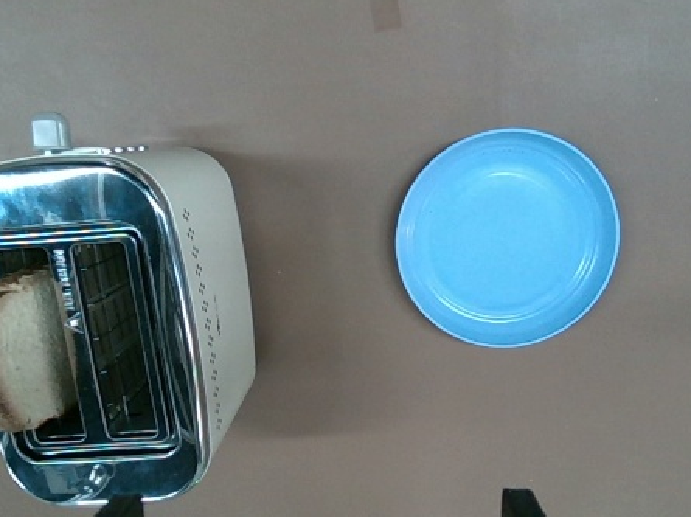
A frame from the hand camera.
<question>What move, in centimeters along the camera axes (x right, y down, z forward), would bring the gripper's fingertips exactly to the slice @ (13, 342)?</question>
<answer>(-21.0, -2.0, 21.0)</answer>
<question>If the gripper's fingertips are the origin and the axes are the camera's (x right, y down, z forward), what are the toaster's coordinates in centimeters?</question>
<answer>(-13.6, -9.3, 21.5)</answer>
